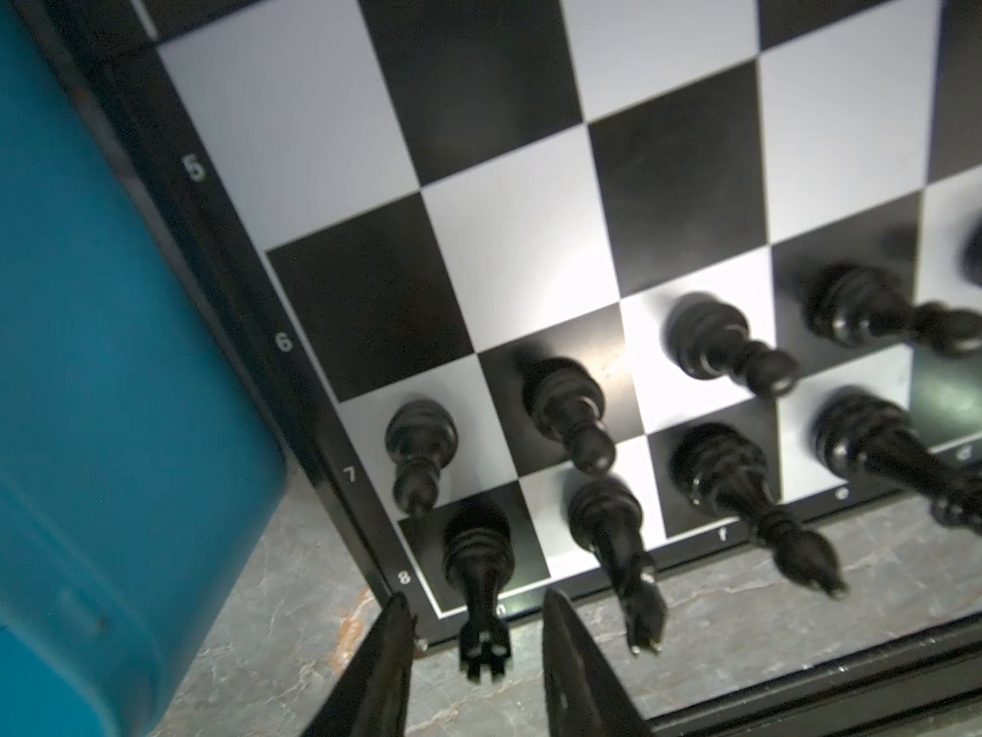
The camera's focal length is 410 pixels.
If the end effector should aim straight at the black rook near (477, 561), what in-plane move is needed?

0.0 inches to the right, 0.4 inches up

Along the gripper's forward direction, how far do the fingertips have left to the black rook near (477, 561)?

0.2 inches

